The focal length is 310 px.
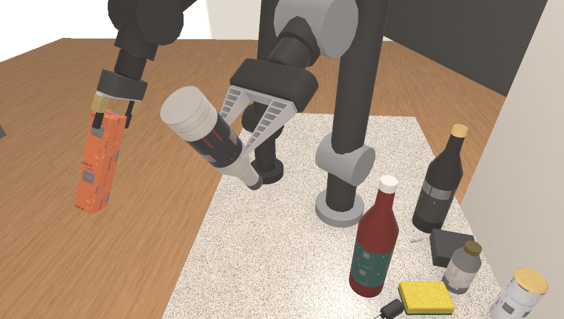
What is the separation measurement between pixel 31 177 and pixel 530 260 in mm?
2781

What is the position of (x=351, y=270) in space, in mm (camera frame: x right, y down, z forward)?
(153, 245, 688)

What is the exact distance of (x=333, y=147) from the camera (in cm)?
75.9

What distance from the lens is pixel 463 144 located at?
2.349 meters

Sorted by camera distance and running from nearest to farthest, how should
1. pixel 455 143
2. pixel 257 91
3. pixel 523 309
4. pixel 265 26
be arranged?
pixel 257 91 → pixel 523 309 → pixel 455 143 → pixel 265 26

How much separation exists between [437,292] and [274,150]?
564 millimetres

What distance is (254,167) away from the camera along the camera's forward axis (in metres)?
1.026

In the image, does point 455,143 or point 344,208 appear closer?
point 455,143

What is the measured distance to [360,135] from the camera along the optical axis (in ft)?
2.361

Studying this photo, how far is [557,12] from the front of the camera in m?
1.026

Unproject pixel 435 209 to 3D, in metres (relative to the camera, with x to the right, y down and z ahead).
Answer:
(0.382, 0.123, 0.779)

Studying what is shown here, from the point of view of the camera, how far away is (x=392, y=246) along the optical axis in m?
0.597

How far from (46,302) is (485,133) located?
9.768 feet

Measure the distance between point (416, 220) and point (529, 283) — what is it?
298mm

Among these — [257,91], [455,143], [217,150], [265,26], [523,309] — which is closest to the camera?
[217,150]

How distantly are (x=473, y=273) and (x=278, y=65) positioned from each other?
1.885 ft

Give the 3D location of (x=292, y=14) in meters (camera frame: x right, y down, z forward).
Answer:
(0.019, -0.247, 0.535)

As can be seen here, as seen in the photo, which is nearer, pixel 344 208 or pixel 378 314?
pixel 378 314

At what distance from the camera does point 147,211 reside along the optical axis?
1835mm

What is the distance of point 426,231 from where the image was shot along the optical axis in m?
0.828

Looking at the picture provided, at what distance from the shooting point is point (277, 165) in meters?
1.032

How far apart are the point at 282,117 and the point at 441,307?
1.688 ft

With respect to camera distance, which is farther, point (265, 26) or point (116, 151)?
point (265, 26)
